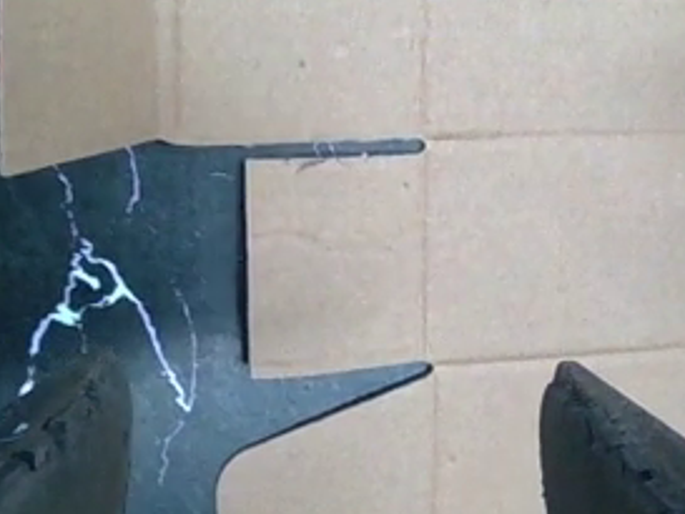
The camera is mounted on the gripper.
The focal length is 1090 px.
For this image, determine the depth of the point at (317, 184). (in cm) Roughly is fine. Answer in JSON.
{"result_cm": 22}
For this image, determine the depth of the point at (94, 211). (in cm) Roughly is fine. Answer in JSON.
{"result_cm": 21}
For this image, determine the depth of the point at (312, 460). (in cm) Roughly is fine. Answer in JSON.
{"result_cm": 24}
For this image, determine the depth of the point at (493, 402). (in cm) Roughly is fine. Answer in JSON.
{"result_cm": 24}
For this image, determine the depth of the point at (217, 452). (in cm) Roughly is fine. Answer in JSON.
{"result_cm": 23}
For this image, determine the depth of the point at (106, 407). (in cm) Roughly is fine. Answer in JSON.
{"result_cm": 14}
